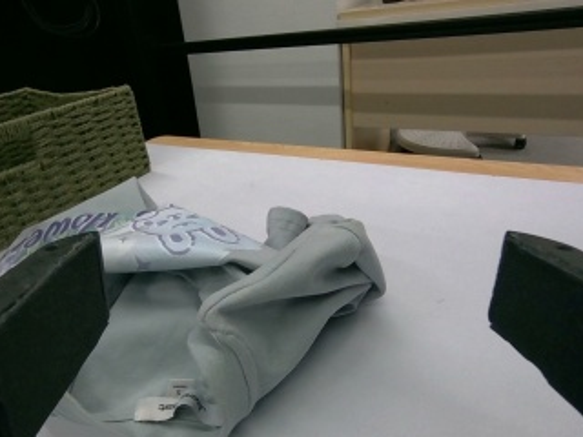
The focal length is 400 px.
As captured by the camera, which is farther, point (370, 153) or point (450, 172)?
point (370, 153)

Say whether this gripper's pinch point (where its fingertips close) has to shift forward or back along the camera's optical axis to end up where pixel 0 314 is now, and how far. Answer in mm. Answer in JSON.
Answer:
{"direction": "back", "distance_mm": 55}

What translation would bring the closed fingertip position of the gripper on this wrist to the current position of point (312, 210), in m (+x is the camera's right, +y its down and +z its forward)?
(0.020, -0.015, 0.288)

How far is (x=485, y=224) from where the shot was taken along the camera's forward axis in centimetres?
34.9

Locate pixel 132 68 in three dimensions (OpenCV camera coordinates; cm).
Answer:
(-63.8, -60.2, 153.6)

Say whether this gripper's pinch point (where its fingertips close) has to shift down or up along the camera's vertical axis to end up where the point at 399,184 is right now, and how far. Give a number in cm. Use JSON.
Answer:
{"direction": "up", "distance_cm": 4.3}

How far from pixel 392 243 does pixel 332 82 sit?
1313mm

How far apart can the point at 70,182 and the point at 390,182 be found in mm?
365

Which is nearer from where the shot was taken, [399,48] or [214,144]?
[214,144]

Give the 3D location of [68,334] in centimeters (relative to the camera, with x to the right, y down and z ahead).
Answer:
(-4.4, 2.3, 7.4)

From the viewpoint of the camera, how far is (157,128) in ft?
5.346

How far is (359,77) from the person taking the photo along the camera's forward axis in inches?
58.36

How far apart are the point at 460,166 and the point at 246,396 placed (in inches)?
15.01

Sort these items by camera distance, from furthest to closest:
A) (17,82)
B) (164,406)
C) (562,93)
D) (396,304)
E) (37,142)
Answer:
(17,82)
(562,93)
(37,142)
(396,304)
(164,406)

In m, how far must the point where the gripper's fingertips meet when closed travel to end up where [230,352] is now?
0.093

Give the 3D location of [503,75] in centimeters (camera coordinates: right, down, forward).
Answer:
(64.3, -43.6, 124.9)

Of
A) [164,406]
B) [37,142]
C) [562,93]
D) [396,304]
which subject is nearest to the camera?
[164,406]

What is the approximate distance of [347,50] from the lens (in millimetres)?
1450

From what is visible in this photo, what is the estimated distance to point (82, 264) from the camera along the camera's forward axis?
80 mm

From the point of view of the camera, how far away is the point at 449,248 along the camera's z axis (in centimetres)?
32.5

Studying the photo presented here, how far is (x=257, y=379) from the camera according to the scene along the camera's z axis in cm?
19.7

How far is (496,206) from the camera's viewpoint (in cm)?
37.4

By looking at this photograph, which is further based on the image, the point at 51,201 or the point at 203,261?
the point at 51,201

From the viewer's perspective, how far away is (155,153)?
62.1cm

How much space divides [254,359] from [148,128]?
162.9 cm

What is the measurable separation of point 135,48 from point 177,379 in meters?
1.557

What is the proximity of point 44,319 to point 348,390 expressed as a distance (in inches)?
7.25
